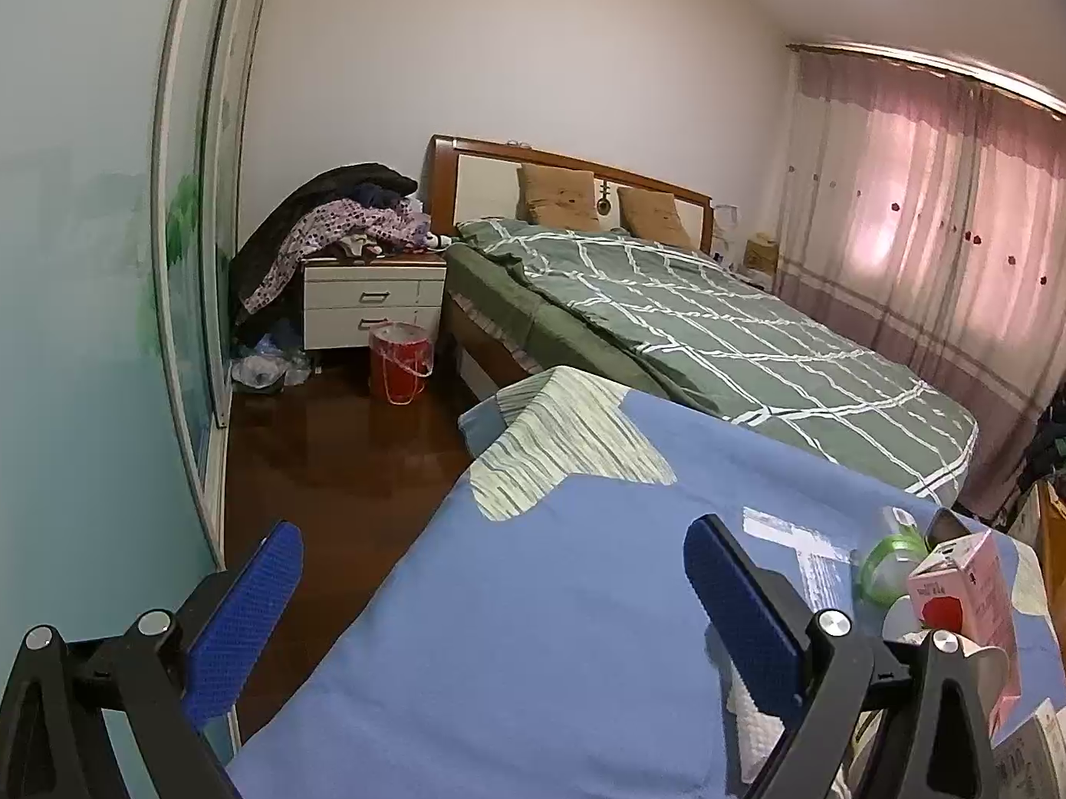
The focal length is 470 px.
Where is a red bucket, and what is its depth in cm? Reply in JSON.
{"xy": [399, 365], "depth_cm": 173.7}
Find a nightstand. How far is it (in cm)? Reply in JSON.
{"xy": [370, 303], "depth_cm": 180.1}
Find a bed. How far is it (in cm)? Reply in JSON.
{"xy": [721, 333], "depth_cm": 140.9}
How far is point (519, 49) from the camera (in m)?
1.88
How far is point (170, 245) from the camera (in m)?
0.80
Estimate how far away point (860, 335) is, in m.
2.35
